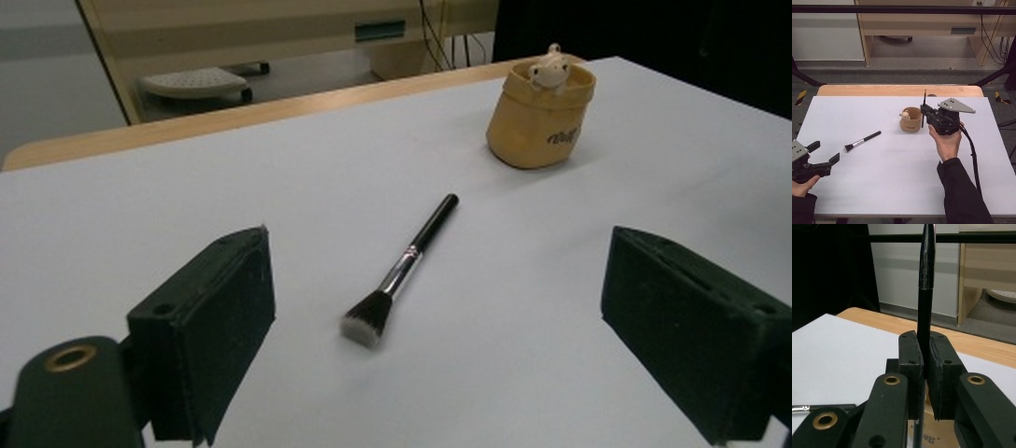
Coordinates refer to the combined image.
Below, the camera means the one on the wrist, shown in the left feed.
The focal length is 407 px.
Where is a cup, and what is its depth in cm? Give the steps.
Location: (544, 116)
Edges: (519, 169), (561, 53)
Size in the image = sqrt((561 - 519)**2 + (169 - 53)**2) = 123 px
Actual size ~ 10.1 cm
Depth = focal length * actual size / size in the image = 407 * 10.1 / 123 = 33.4 cm
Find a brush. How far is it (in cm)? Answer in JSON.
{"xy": [403, 271], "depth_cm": 25.7}
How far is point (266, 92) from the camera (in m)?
1.946
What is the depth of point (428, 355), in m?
0.223
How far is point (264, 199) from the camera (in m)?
0.324
